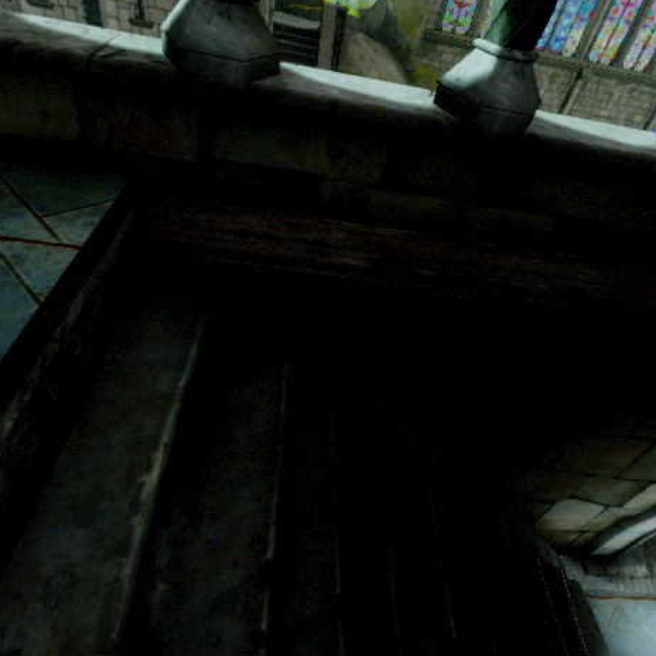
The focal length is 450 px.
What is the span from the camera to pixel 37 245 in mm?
1316

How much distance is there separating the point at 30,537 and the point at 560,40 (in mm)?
42549

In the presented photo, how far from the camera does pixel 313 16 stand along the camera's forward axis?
64.4 feet

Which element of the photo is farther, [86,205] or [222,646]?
[86,205]

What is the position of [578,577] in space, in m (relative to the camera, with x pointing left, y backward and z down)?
(-2.22, -3.90, 2.20)

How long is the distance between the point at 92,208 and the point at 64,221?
0.11m

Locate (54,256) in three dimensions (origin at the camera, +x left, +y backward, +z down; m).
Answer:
(0.76, -1.29, -0.20)

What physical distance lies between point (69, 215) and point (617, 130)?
6.89ft

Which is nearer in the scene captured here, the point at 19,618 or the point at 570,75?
the point at 19,618

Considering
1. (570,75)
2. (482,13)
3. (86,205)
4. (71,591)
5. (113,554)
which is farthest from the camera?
(570,75)

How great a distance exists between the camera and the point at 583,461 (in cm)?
303

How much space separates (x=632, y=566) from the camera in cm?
401

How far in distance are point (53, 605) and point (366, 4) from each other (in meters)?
24.3

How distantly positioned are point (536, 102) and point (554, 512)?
3197 millimetres

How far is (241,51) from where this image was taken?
1434 millimetres

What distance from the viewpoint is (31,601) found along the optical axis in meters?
0.94

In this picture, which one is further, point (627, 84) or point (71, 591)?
point (627, 84)

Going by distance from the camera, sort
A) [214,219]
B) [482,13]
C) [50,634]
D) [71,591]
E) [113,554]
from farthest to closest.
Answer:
[482,13], [214,219], [113,554], [71,591], [50,634]

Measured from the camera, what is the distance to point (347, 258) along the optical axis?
1.61 meters

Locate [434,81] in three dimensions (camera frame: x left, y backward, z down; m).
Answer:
(-5.43, -22.77, -12.41)

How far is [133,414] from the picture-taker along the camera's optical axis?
1.29 meters

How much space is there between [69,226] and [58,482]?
29.6 inches

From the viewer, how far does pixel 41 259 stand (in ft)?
4.18
